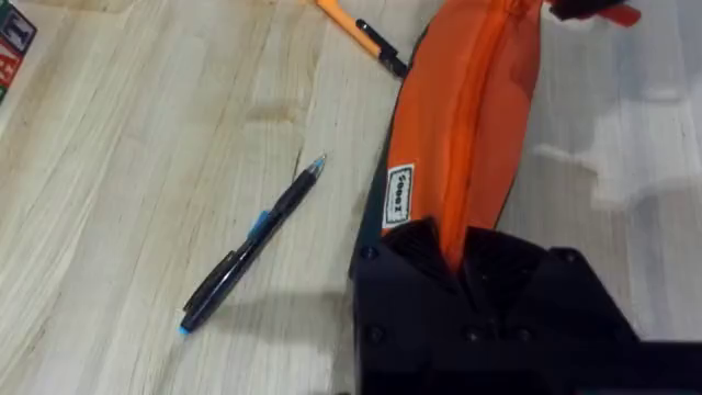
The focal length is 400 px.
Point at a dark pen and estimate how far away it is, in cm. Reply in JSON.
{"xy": [250, 244], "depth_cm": 26.0}
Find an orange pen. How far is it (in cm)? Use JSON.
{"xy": [358, 26], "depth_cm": 32.0}
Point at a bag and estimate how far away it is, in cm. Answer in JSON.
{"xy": [466, 121], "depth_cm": 18.7}
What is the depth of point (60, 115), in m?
0.309
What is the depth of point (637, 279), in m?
0.254
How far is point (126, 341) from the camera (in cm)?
24.9
